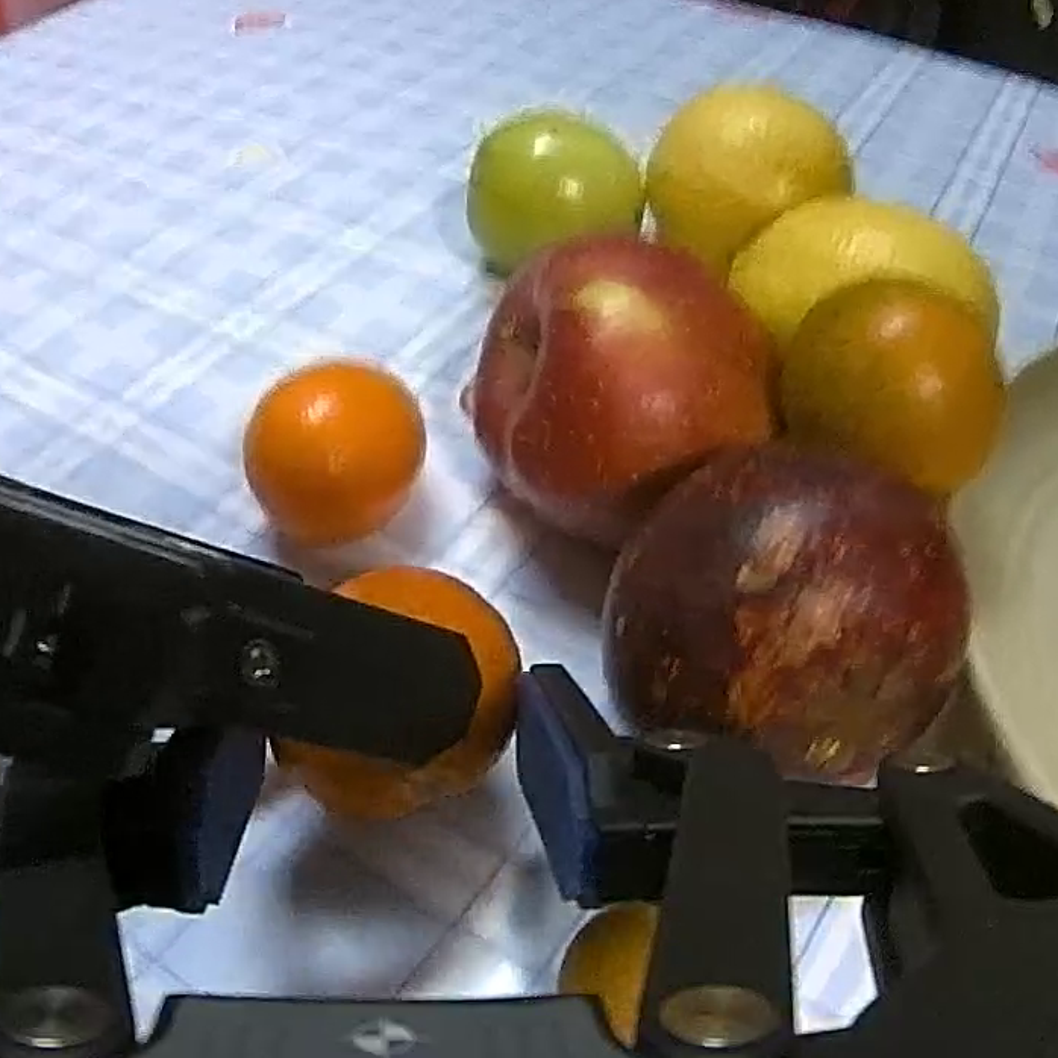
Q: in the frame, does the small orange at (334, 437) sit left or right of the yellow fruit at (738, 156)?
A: Left
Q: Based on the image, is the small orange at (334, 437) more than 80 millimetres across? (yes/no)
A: No
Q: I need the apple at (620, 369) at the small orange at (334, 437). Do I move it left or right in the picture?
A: Left
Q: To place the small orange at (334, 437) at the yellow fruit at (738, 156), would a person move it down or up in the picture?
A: Up
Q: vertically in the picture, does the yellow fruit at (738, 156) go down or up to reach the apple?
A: Down
